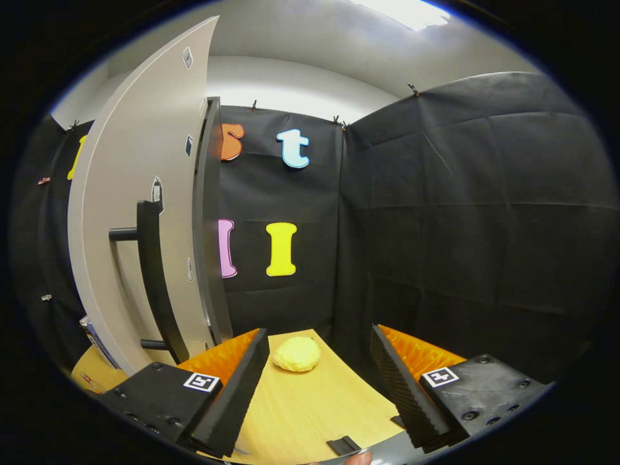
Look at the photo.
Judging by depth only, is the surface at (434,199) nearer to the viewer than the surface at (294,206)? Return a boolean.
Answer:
True
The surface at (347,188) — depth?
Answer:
Roughly 100.8 cm from the viewpoint.
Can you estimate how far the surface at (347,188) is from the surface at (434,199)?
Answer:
Estimated: 50.1 cm.
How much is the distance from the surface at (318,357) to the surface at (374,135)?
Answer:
They're about 102.1 cm apart.
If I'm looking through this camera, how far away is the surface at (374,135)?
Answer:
The depth is 82.0 cm.
